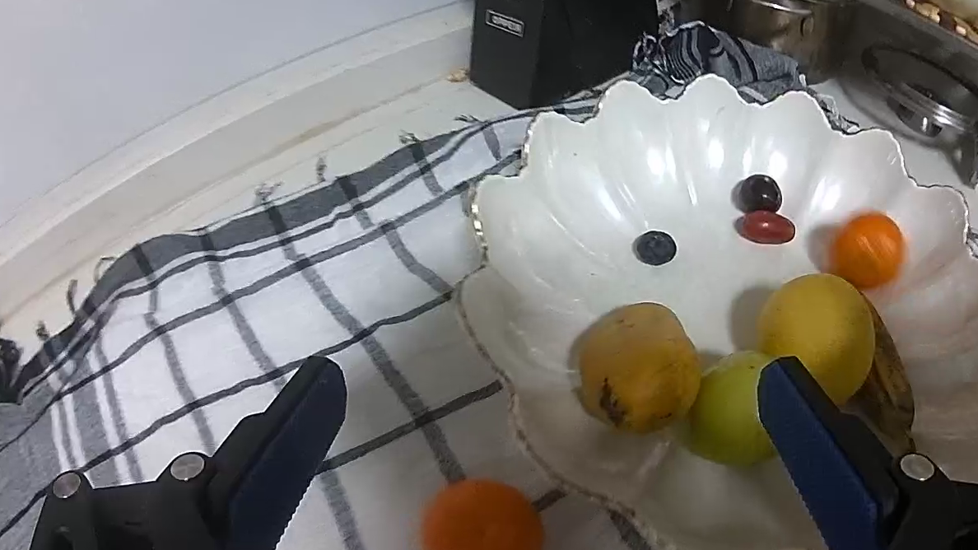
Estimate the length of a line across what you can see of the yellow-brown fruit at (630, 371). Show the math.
True size ≈ 5.2 cm
Opposite edges: (580, 397), (692, 341)
Size in pixels = √((692 - 580)² + (397 - 341)²) = 125 px
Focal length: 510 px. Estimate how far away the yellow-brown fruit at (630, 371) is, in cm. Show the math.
Distance from the camera = focal length · true size / size in pixels = 510 · 5.2 / 125 = 21.2 cm
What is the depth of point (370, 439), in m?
0.21
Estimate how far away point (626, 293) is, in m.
0.27
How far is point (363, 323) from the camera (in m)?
0.26
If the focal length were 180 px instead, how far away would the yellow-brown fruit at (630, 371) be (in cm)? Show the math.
Distance from the camera = focal length · true size / size in pixels = 180 · 5.2 / 125 = 7.5 cm
